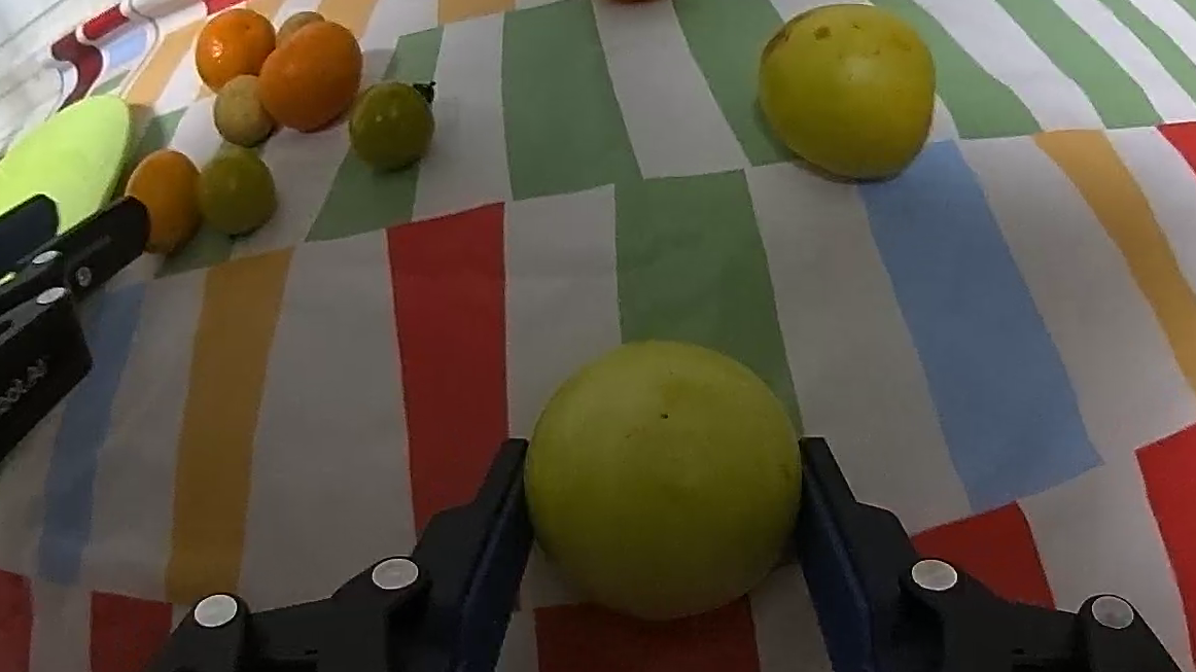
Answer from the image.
1. What would you say the width of the large yellow-green round fruit located at x=662, y=458 is? Give it in cm. Just the number.
4.5
2. Quick one: depth of the striped cloth? Give it in cm. Just the number.
13.8
